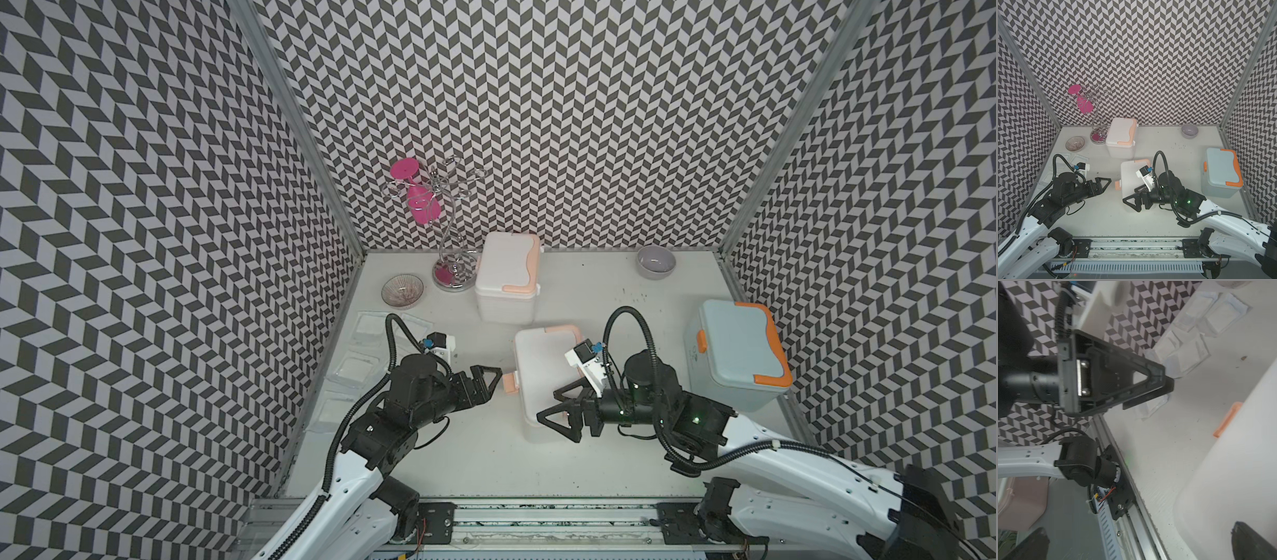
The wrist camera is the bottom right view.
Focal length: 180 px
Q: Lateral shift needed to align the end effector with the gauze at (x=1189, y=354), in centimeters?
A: right by 15.2 cm
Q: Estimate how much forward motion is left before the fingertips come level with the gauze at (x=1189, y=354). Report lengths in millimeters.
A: roughly 412 mm
